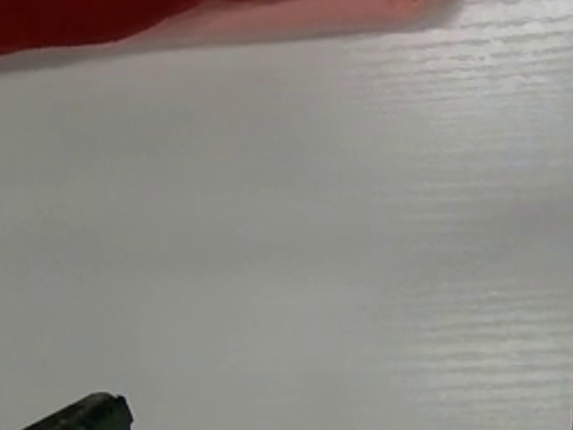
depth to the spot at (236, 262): 27.2 cm
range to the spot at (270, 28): 23.2 cm
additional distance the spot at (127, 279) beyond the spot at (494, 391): 4.3 cm
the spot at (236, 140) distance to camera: 26.4 cm
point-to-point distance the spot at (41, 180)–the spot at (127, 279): 4.5 cm
